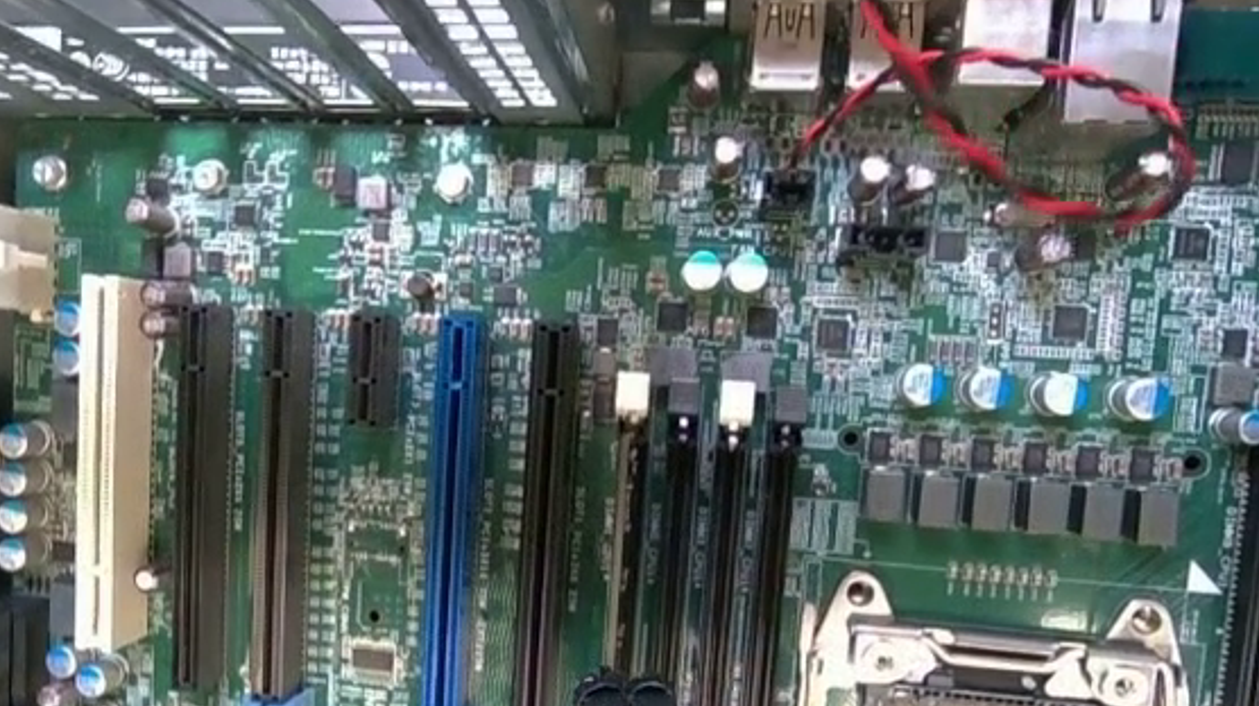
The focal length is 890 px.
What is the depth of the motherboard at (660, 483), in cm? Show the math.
Actual size ≈ 27.1 cm
Edge pixels: (11, 499), (1244, 470)
Apparent size = √((1244 − 11)² + (499 − 470)²) = 1233 px
Distance from the camera = focal length × actual size / apparent size = 890 × 27.1 / 1233 = 19.6 cm
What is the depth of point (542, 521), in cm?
19.1
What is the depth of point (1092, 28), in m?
0.147
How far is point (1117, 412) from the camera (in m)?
0.176
